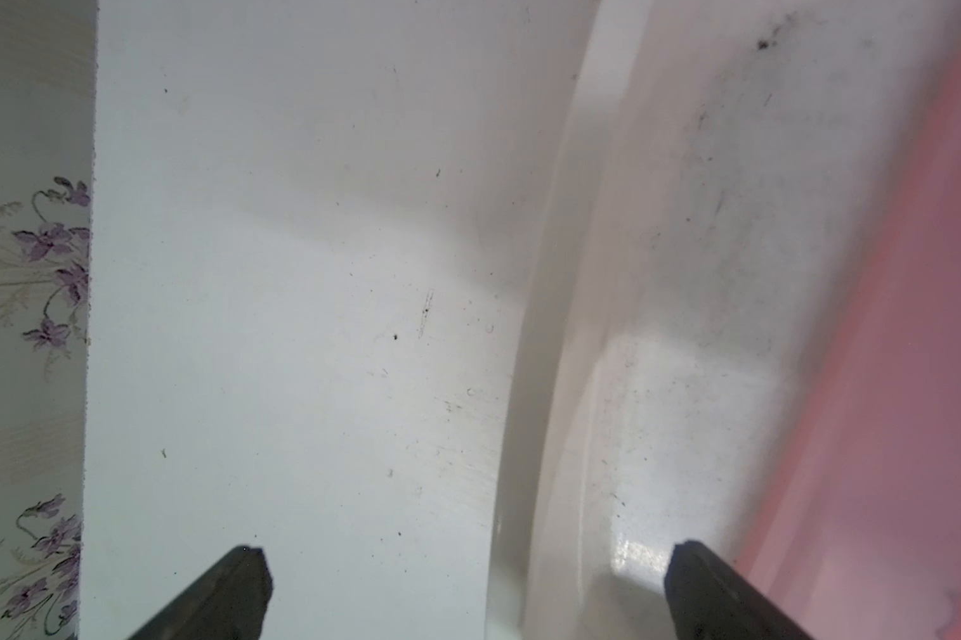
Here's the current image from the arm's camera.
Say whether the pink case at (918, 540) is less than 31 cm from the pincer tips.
Yes.

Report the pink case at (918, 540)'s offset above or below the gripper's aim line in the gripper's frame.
Down 3.1 cm.

